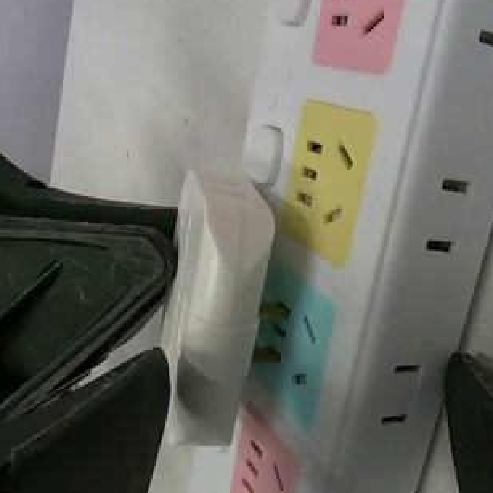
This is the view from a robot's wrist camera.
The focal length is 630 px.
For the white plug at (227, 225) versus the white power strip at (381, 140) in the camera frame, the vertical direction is down.
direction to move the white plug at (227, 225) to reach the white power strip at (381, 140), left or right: right
